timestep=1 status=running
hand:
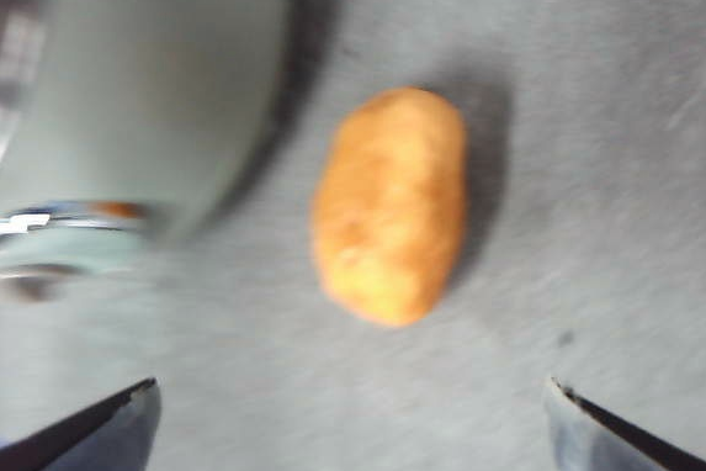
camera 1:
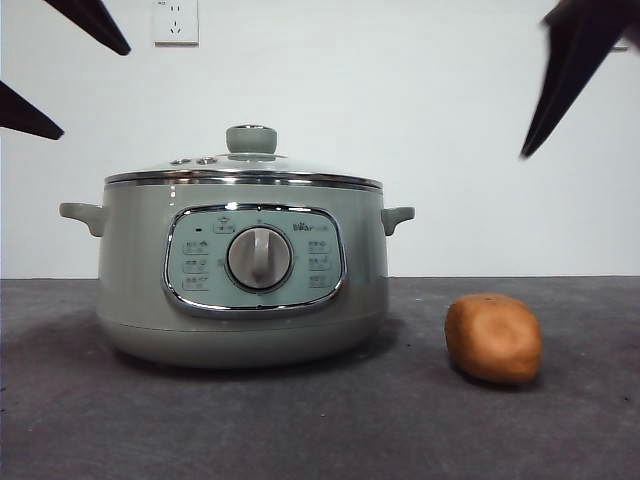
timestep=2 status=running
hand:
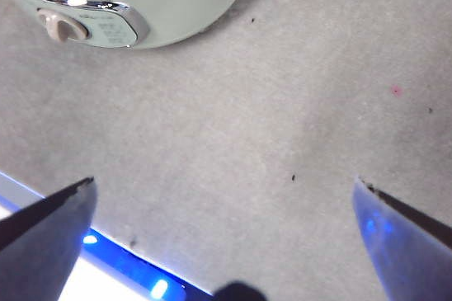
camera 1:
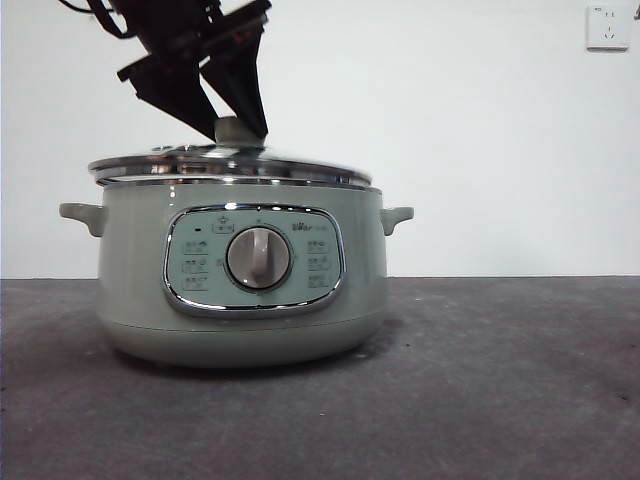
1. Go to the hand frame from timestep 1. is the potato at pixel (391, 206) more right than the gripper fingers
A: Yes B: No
A
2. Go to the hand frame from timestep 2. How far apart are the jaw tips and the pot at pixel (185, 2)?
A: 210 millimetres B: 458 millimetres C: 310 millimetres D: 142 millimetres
A
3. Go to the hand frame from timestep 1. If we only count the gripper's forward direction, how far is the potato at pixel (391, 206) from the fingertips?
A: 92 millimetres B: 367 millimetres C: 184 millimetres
A
